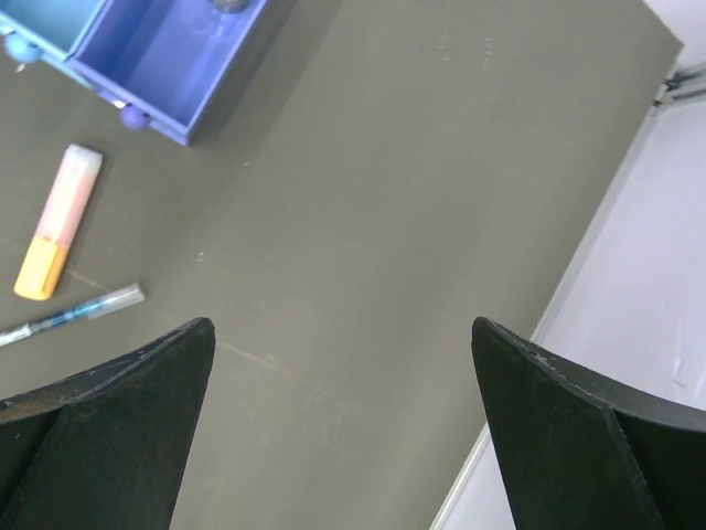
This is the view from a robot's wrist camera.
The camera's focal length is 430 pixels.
The camera sees the spot at <53, 356> at a depth of 337 millimetres.
Checking the spot at <648, 496> against the spot at <243, 289>, the farther from the camera turns out to be the spot at <243, 289>.
The camera sees the spot at <154, 268> at a depth of 352 millimetres.
